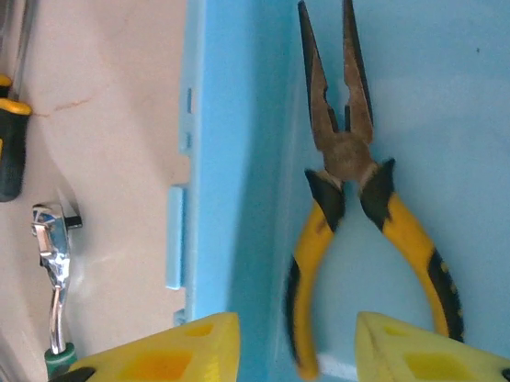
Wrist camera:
If the pliers at (347, 160) were picked up and set down at the black-handled screwdriver at (15, 112), which way would it have moved across the image: left or right? -> left
Looking at this image, would you say the blue case at (476, 66) sits more than 0.077 m from the gripper's fingertips in a direct line? -> yes
Is the blue case at (476, 66) supposed to come closer to the camera or go farther from the camera to get to the black-handled screwdriver at (15, 112)? -> farther
Image-space vertical direction of the pliers at (347, 160) relative to the blue case at (476, 66): up or down? -> down
